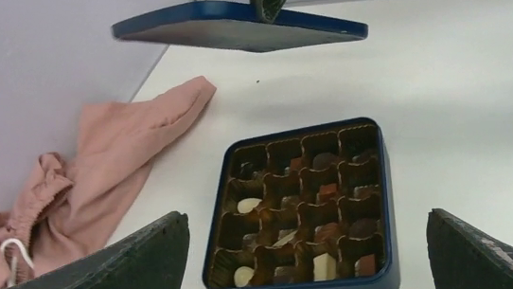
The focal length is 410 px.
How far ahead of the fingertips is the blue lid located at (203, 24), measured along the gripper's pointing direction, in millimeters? 188 millimeters
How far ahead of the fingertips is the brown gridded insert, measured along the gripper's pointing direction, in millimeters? 151 millimeters
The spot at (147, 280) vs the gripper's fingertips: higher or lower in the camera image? lower
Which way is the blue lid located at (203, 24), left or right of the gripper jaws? left
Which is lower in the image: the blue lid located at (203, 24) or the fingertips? the fingertips
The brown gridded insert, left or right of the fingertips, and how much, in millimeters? right: 10 millimeters
